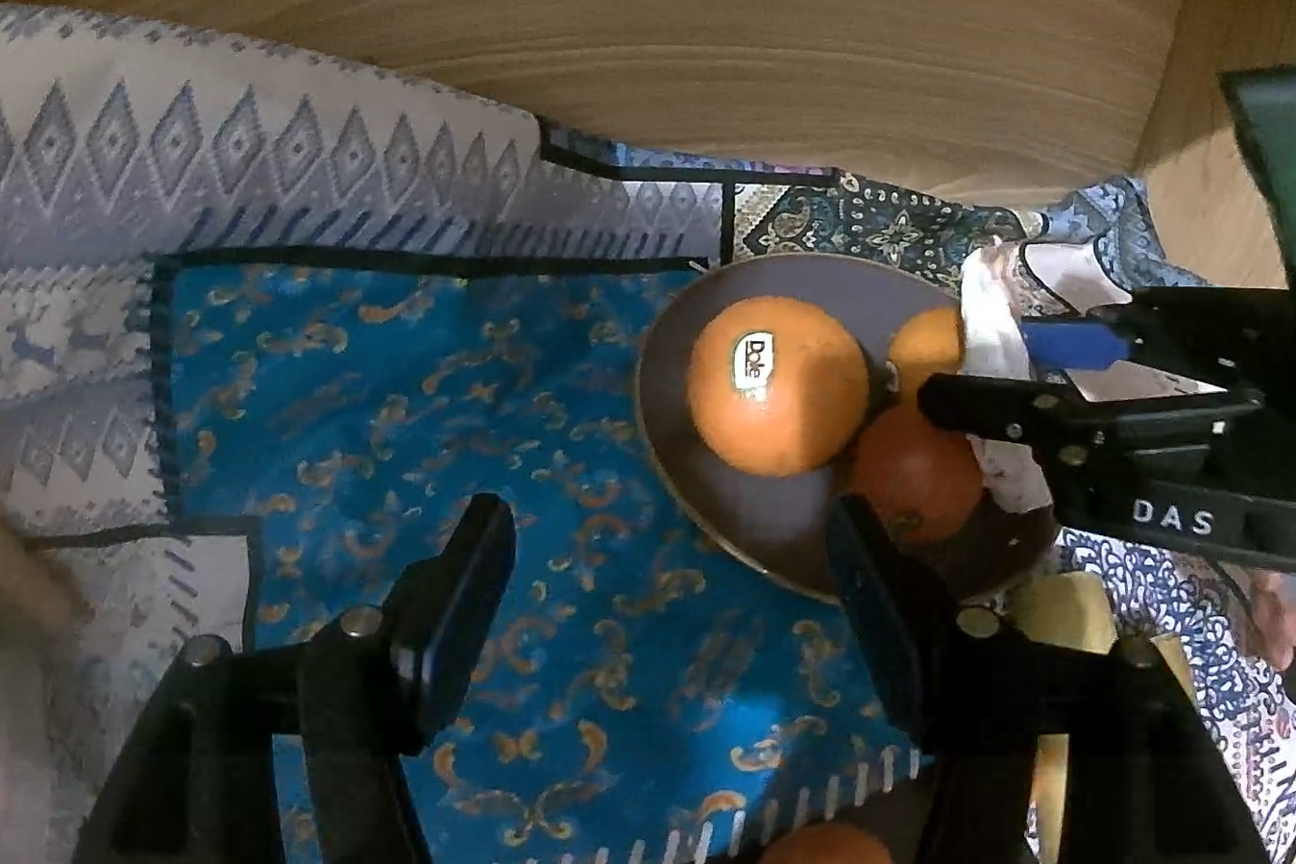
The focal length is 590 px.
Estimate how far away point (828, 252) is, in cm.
33.6
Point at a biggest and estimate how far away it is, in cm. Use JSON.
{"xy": [777, 387], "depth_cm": 18.7}
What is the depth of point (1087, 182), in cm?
38.5
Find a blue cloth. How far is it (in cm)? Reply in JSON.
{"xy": [479, 455], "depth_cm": 21.3}
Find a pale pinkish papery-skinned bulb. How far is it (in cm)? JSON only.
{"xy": [989, 320], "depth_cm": 15.6}
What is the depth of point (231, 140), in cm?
10.7
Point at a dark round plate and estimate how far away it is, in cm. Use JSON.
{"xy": [748, 531], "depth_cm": 18.8}
